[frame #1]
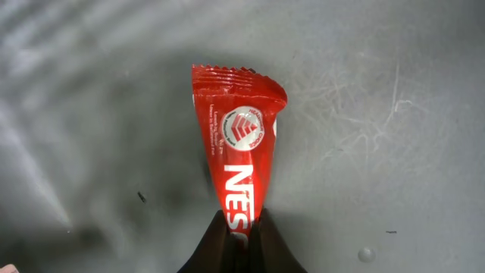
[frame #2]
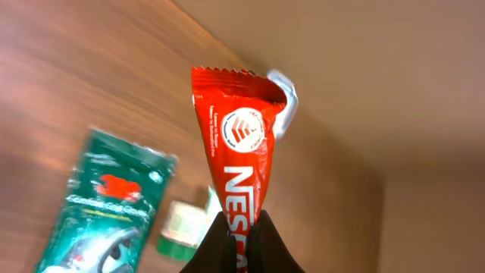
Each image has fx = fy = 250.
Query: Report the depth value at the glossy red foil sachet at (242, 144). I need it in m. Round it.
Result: 0.08 meters, roughly.
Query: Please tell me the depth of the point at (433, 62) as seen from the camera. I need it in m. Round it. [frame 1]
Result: About 0.09 meters.
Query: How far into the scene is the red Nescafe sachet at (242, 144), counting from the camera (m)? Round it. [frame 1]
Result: It's about 0.08 meters away.
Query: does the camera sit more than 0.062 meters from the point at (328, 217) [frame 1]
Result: Yes
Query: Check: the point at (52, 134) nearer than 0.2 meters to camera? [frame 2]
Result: No
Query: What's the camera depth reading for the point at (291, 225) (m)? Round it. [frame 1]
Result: It's about 0.10 meters away.
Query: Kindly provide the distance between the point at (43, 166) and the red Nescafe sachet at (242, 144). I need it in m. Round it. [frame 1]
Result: Estimated: 0.09 meters.
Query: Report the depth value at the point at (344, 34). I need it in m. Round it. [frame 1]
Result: Maybe 0.09 meters.
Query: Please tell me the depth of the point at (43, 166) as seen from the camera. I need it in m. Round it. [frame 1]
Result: That's 0.10 meters.
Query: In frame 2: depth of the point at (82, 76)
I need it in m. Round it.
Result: Depth: 0.39 meters.
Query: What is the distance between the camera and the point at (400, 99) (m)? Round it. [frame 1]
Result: It's about 0.09 meters away.
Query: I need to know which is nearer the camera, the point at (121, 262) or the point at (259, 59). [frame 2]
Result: That would be the point at (121, 262).
